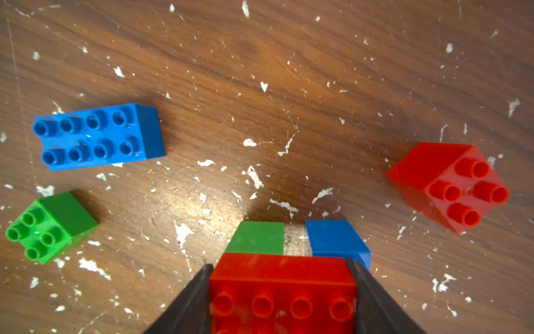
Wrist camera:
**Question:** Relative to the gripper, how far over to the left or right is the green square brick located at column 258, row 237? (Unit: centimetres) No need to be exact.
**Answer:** left: 1

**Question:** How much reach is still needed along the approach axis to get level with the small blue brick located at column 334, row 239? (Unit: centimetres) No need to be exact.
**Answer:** 2

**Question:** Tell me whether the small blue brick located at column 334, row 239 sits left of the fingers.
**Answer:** no

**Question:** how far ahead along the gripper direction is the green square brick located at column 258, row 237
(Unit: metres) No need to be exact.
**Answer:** 0.02

